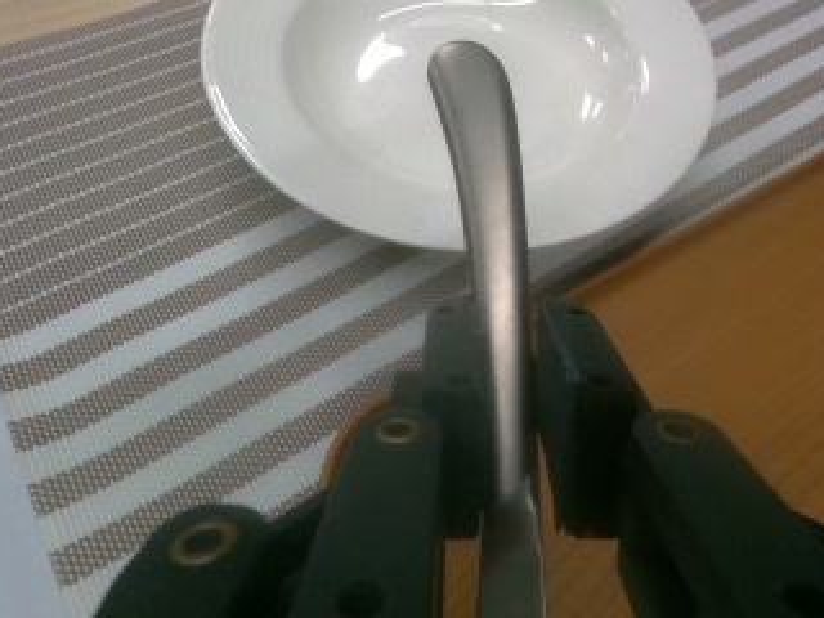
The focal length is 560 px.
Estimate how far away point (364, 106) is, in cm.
24.6
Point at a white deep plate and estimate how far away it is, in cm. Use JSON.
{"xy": [315, 63], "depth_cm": 24.3}
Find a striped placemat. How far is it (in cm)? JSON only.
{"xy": [196, 320], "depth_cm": 20.4}
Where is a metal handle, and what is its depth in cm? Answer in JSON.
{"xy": [469, 86], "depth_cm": 11.1}
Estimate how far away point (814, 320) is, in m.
0.22
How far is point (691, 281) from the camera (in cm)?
22.2
